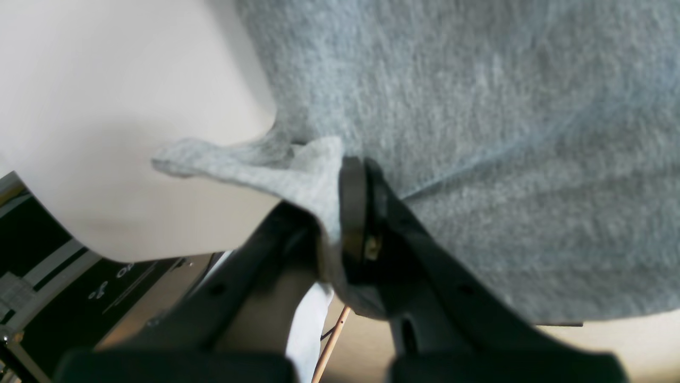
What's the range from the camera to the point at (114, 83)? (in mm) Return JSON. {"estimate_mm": 168}
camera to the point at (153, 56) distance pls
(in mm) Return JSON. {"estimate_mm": 148}
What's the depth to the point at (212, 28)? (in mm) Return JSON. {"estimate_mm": 129}
